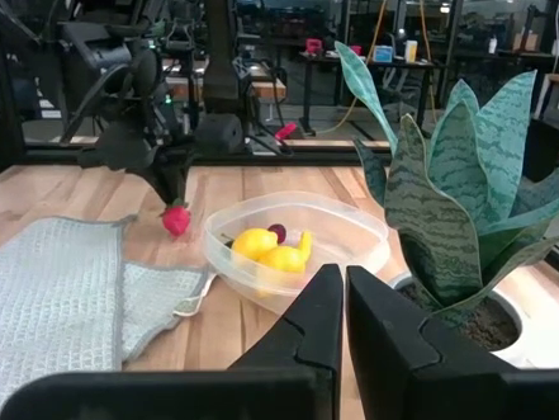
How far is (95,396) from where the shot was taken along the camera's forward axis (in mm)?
37

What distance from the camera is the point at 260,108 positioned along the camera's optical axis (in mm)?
757

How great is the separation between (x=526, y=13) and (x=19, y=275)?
169.15 inches

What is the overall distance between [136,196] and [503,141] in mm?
495

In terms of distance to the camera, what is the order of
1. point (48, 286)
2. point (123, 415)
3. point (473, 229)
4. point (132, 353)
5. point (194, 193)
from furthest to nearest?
point (194, 193), point (48, 286), point (132, 353), point (473, 229), point (123, 415)

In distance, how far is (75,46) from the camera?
0.363 metres

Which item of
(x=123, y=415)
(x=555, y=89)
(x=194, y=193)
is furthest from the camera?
(x=555, y=89)

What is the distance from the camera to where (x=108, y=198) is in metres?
0.598

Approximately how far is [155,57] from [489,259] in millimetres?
373

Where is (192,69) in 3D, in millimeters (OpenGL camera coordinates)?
(-332, 542, -1621)

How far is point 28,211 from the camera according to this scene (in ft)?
1.808

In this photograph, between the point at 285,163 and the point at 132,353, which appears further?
the point at 285,163

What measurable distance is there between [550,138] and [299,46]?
2.412 m

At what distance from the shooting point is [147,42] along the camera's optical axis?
16.69 inches

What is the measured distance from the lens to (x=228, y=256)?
1.268 ft

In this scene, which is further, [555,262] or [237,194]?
[237,194]

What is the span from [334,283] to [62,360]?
285 mm

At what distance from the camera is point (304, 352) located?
62 millimetres

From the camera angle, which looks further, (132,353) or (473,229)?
(132,353)

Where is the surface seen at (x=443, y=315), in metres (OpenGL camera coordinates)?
(0.103, -0.066, -0.251)

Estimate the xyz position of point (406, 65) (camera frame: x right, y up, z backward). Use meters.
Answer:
(1.152, 1.309, -3.651)

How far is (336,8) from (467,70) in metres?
1.386

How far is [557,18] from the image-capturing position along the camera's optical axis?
128.35 inches
